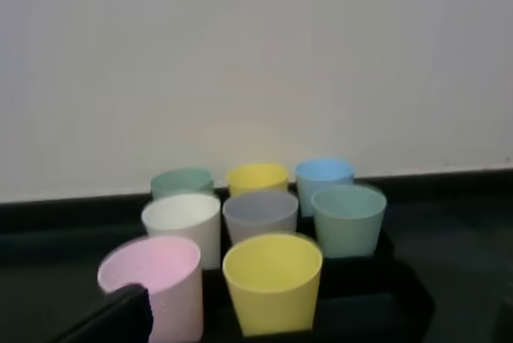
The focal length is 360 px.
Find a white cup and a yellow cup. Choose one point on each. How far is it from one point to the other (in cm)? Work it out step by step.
White cup: at (181, 216), depth ≈ 38.3 cm
Yellow cup: at (272, 261), depth ≈ 31.0 cm
Offset across the image ≈ 10.9 cm
Depth offset = 38.3 - 31.0 = 7.3 cm
Distance = √(offset across the image² + depth offset²) = √(10.9² + 7.3²) = 13.1 cm
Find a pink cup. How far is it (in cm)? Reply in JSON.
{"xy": [153, 261], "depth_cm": 31.0}
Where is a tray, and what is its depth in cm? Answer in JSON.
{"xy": [376, 308], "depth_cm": 35.2}
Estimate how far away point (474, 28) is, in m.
0.458
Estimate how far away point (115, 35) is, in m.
0.412
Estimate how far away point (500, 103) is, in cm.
50.5
